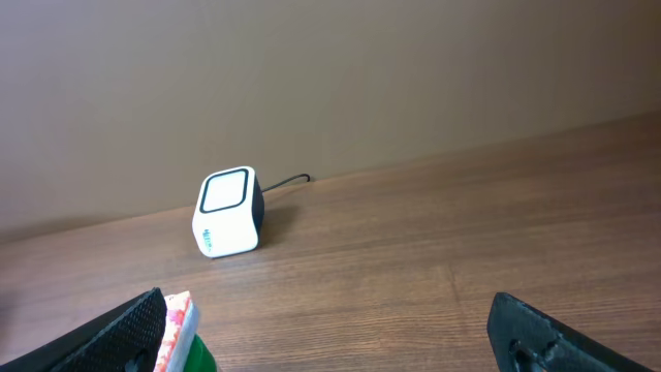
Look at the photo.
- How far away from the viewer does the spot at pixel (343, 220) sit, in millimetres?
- about 492 mm
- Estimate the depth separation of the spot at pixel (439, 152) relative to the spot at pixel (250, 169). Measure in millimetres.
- about 85 mm
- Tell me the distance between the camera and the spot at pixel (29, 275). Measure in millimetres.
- about 584 mm
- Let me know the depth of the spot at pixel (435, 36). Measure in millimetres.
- about 526 mm
